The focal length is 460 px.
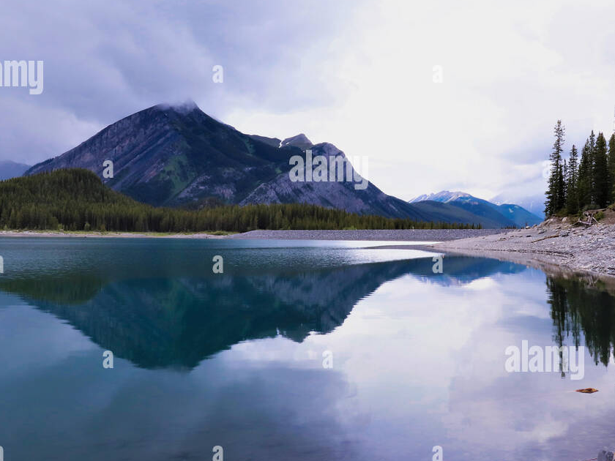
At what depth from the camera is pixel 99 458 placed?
29.8 ft

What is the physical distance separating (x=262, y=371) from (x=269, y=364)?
0.91 m

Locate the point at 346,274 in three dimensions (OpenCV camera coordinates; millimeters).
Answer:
(3956, 4272, 46035)

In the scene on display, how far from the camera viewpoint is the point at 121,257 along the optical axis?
73489mm

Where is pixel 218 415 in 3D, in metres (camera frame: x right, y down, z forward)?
(-2.07, 4.32, 11.22)

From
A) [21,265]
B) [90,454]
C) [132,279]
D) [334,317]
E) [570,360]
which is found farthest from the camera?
[21,265]

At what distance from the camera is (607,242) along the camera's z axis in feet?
176

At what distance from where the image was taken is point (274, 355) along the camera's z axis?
17.1 m

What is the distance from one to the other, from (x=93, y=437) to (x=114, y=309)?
17.5 meters

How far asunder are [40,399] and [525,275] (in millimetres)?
39379

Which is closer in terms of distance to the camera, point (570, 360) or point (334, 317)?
point (570, 360)

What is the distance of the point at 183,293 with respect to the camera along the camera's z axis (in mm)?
33260

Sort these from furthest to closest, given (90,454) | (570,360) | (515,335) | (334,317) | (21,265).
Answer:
(21,265)
(334,317)
(515,335)
(570,360)
(90,454)

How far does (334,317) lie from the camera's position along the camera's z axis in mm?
24607

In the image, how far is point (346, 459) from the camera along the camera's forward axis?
8.71 metres

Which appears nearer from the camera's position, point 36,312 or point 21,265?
point 36,312

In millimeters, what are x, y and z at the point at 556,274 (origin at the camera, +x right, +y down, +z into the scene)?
(22376, 3956, 40756)

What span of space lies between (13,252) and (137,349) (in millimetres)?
71252

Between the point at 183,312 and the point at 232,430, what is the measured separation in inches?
653

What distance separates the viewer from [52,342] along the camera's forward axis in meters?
18.8

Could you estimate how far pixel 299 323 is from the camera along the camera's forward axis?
2310 cm

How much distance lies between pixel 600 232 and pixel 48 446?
72571mm

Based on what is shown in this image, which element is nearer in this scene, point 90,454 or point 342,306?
point 90,454
